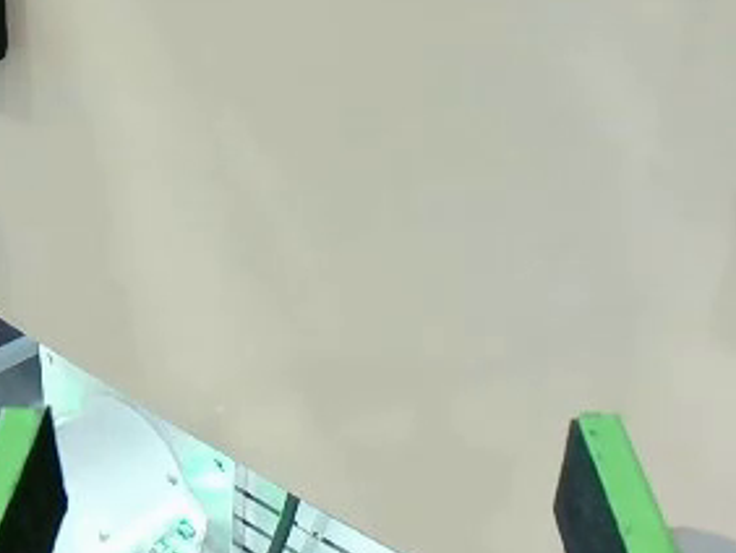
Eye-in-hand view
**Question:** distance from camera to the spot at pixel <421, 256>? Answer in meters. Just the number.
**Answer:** 0.372

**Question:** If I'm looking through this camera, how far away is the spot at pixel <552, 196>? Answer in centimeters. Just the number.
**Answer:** 33.0

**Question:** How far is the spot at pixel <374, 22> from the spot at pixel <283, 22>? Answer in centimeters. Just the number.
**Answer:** 4.5

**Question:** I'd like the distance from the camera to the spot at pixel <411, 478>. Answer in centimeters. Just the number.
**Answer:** 41.8

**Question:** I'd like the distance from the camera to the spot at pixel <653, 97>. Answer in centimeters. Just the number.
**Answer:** 29.5

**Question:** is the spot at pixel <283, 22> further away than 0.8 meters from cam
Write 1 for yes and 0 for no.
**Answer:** 0

